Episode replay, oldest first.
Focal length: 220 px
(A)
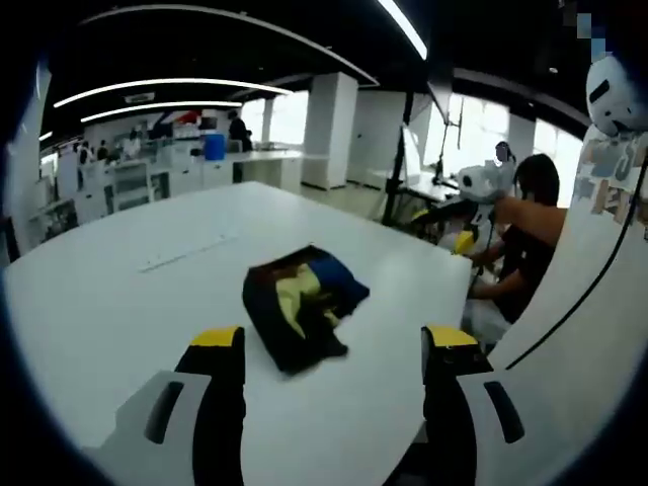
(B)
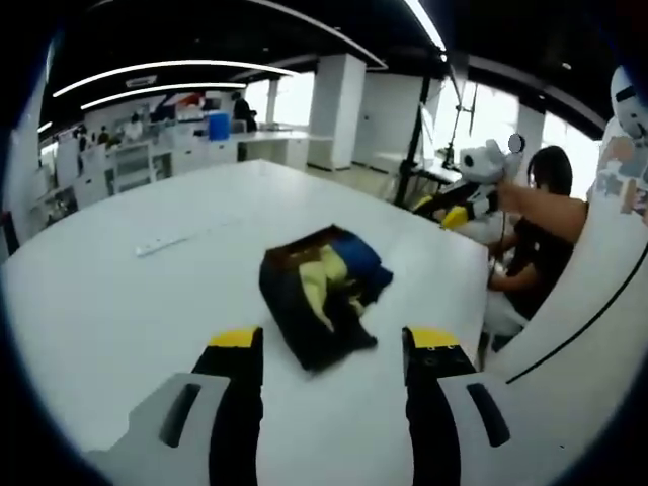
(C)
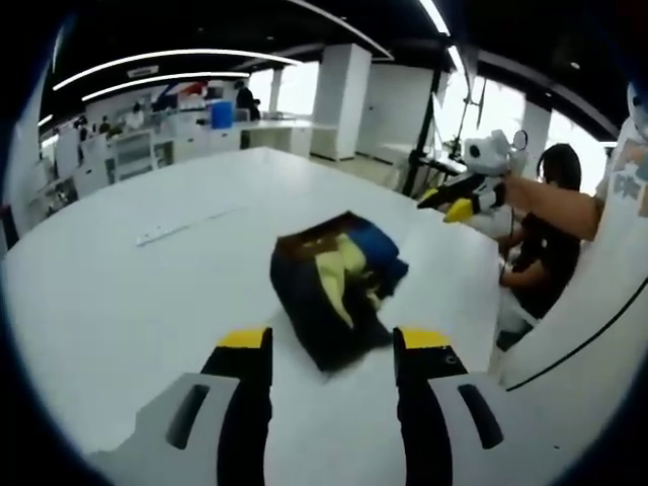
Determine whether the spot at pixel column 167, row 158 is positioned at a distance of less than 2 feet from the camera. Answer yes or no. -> No
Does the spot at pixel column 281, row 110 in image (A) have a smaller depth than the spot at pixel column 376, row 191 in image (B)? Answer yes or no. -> No
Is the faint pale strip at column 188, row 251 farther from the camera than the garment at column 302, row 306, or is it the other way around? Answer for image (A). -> The faint pale strip
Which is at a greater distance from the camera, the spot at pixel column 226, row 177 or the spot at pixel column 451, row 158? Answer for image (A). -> The spot at pixel column 451, row 158
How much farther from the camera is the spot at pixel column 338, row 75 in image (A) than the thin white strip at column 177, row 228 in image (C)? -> 10 feet
